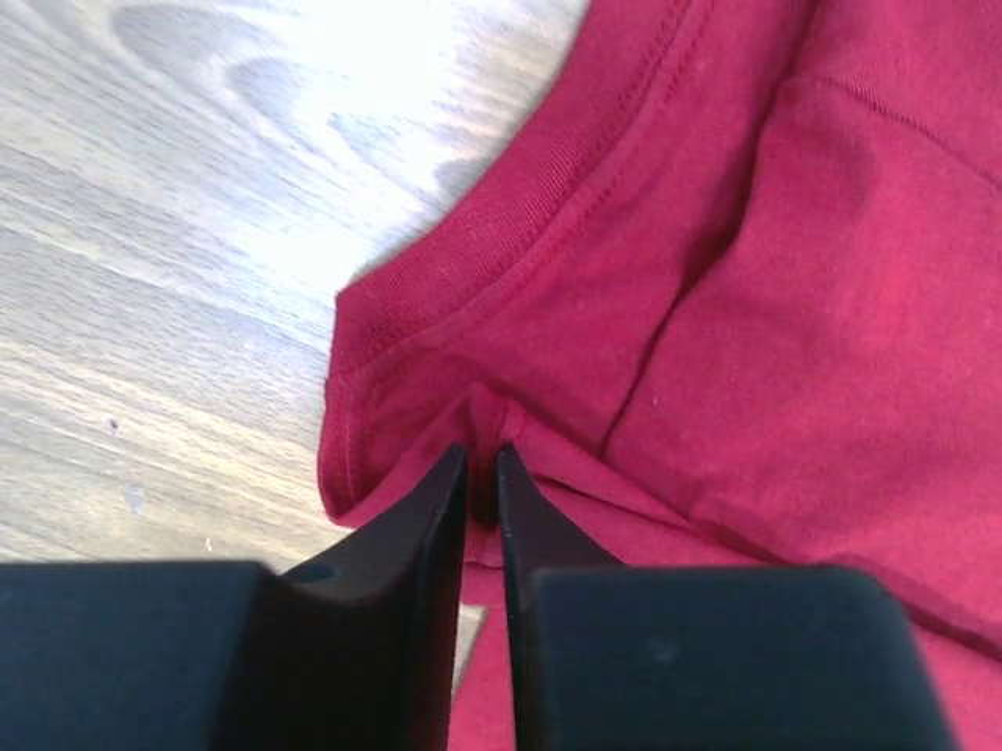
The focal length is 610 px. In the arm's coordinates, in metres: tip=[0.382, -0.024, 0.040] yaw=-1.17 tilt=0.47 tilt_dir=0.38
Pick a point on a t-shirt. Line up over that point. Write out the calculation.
T-shirt: at (714, 290)
Going straight down, the gripper lands at: (482, 421)
Error right in the image ≈ 0.058 m
Error up in the image ≈ 0.034 m
Image right, in the arm's axes = (cos(yaw), sin(yaw)) = (cos(-1.17), sin(-1.17)) = (0.390, -0.921)
Image up, in the arm's axes = (-sin(yaw), cos(yaw)) = (0.921, 0.390)
Move = error right × image right + error up × image up = 0.058 × (0.390, -0.921) + 0.034 × (0.921, 0.390) = (0.054, -0.040) m
Goal = tip + move = (0.382, -0.024) + (0.054, -0.040) = (0.436, -0.064) m
Length of the move = √(0.054² + (-0.040)²) = 0.067 m
Lined up before the move (within 0.02 m)? 0.067 ≥ 0.02, so no
